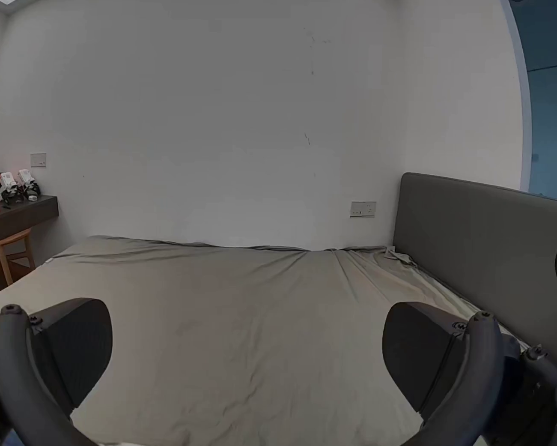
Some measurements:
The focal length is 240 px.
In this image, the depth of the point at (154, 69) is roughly 108 centimetres.
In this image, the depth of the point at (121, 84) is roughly 107 centimetres.
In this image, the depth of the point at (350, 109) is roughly 129 centimetres.
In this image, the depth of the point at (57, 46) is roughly 87 centimetres.
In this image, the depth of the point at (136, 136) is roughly 118 centimetres.
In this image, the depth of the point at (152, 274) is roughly 102 centimetres.
